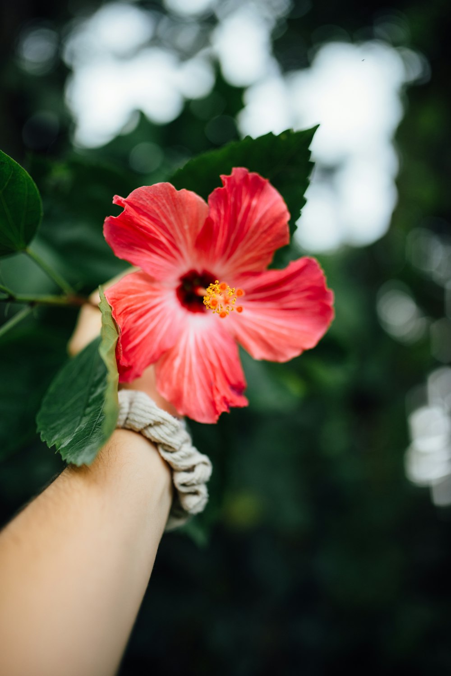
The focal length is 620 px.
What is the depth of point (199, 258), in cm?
34.6
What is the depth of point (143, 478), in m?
0.305
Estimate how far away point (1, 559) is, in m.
0.265
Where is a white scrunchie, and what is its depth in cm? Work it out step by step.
Pixel: (170, 451)
Opposite edges: (131, 389), (202, 510)
Apparent span = sqrt((202 - 131)**2 + (510 - 389)**2) = 140 px
Actual span ~ 7.3 cm
Distance = focal length * actual span / apparent span = 620 * 7.3 / 140 = 32.3 cm
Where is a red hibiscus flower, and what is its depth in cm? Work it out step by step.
Pixel: (209, 290)
Opposite edges: (213, 422), (221, 176)
Apparent span = sqrt((221 - 213)**2 + (422 - 176)**2) = 246 px
Actual span ~ 13.2 cm
Distance = focal length * actual span / apparent span = 620 * 13.2 / 246 = 33.3 cm
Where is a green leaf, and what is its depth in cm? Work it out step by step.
Pixel: (84, 398)
Opposite edges: (65, 459), (103, 293)
Apparent span = sqrt((103 - 65)**2 + (459 - 293)**2) = 170 px
Actual span ~ 8.3 cm
Distance = focal length * actual span / apparent span = 620 * 8.3 / 170 = 30.3 cm
